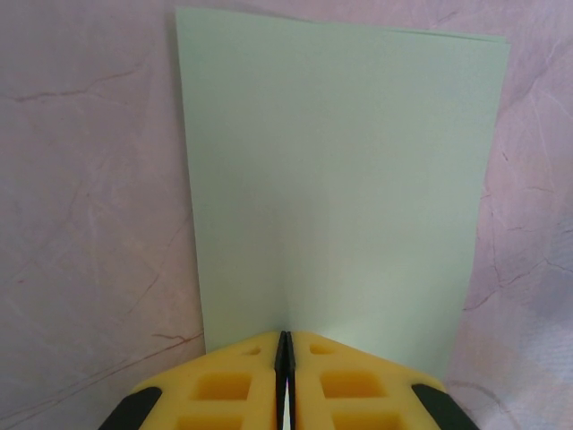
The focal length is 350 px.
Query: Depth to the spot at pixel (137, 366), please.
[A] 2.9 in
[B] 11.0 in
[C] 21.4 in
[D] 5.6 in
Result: A
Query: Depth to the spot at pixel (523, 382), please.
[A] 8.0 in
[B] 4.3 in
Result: A
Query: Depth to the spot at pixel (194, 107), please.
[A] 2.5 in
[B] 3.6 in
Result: A
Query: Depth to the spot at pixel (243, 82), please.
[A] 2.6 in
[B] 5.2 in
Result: A
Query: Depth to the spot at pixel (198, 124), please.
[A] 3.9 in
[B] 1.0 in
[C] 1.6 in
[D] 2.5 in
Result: D
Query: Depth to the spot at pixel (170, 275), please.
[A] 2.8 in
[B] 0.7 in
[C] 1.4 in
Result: A
